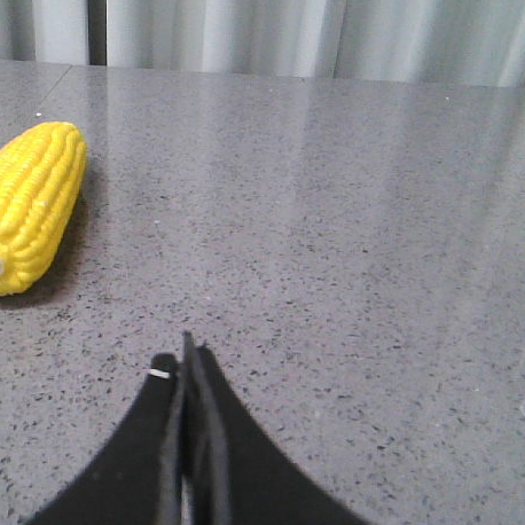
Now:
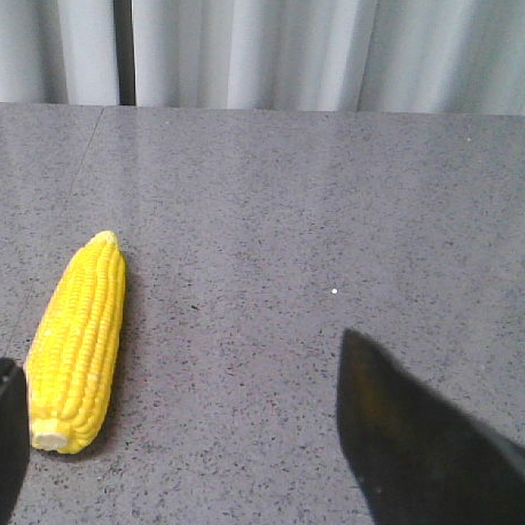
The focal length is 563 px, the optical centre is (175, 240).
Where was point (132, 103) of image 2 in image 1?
[103, 64]
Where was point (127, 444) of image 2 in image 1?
[80, 296]
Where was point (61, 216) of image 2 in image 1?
[18, 130]
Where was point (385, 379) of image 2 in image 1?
on the gripper
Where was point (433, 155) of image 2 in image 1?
[413, 107]
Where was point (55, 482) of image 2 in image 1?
out of view
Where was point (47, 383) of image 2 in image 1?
out of view
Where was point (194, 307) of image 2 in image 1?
[163, 197]
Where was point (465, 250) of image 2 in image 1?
[455, 167]
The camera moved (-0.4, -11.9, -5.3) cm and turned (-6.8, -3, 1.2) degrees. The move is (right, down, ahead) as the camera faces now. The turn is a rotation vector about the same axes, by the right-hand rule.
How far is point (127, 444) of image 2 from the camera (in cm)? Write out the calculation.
In image 1: (80, 296)
Lens distortion: small
With the camera's turn undone = (80, 296) rotated by (6.8, 3, -1.2) degrees = (111, 230)
Disparity in y = 230 - 444 = -214 px
Pixels from centre = 230 - 240 = -10 px
Depth = (focal length × move down - pixels from centre × move ahead) / disparity = (563 × (-11.9) - (-10) × (-5.3)) / (-214) = (-6699.7 - 53) / (-214) = -6752.7 / (-214) = 31.6 cm
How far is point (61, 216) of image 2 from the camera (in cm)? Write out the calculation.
In image 1: (18, 130)
Lens distortion: small
With the camera's turn undone = (18, 130) rotated by (6.8, 3, -1.2) degrees = (42, 64)
Disparity in y = 64 - 216 = -152 px
Pixels from centre = 64 - 240 = -176 px
Depth = (focal length × move down - pixels from centre × move ahead) / disparity = (563 × (-11.9) - (-176) × (-5.3)) / (-152) = (-6699.7 - 932.8) / (-152) = -7632.5 / (-152) = 50.2 cm
